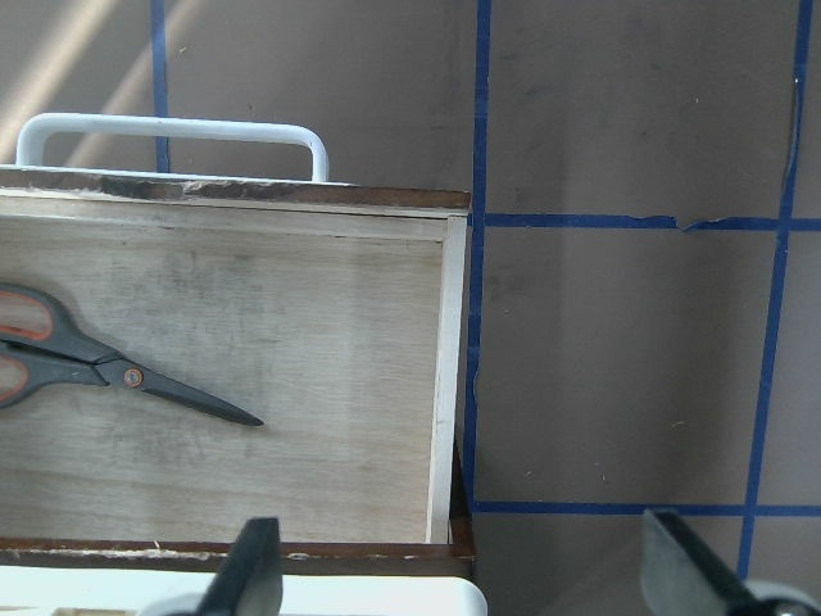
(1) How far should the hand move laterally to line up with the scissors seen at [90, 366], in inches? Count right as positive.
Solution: -8.1
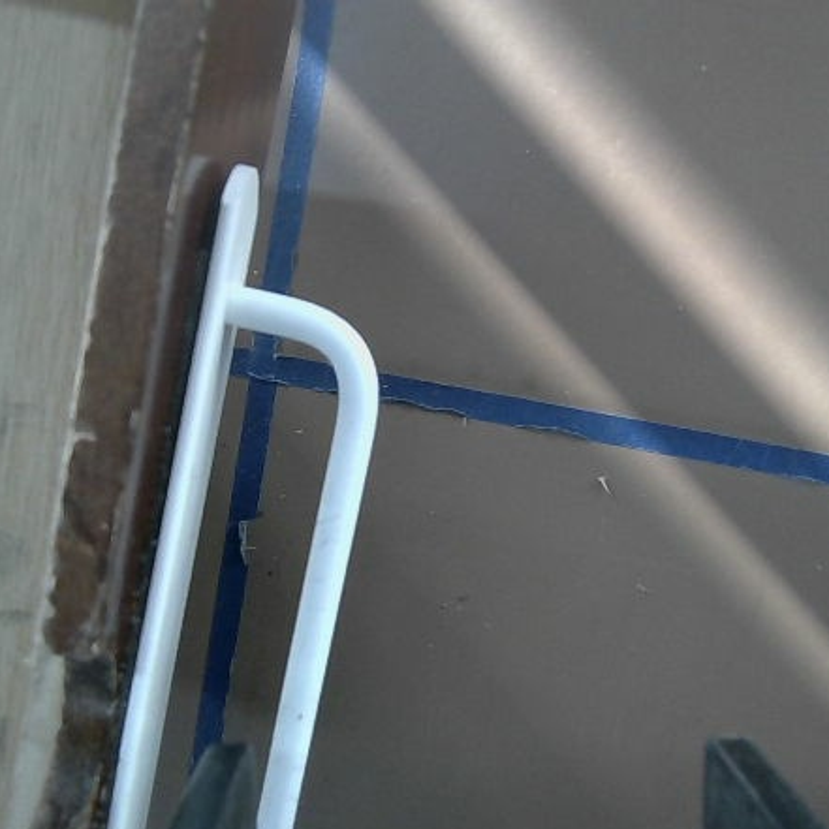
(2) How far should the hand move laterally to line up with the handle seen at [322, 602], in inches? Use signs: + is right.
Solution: -1.1
